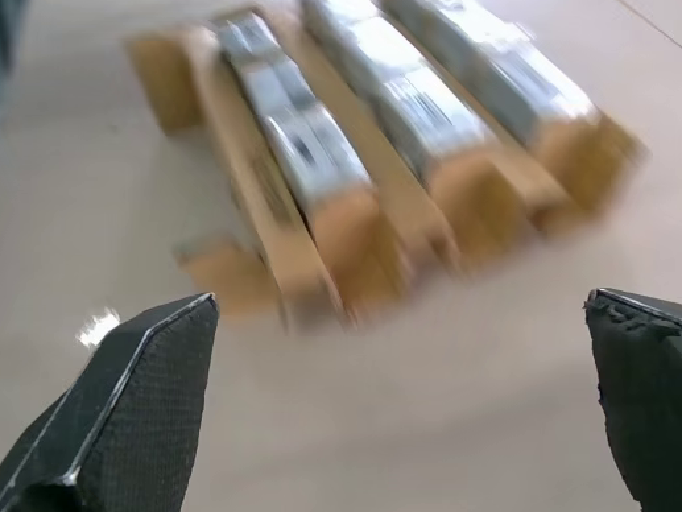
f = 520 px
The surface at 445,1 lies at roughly 0.247 metres from the camera.
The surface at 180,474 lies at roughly 0.079 metres from the camera.
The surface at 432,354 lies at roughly 0.177 metres from the camera.
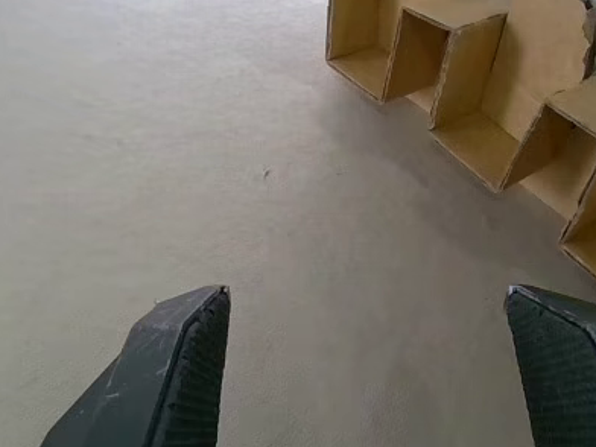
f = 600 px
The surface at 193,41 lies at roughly 0.213 metres from the camera.
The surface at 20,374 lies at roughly 0.120 metres from the camera.
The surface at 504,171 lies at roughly 0.156 metres from the camera.
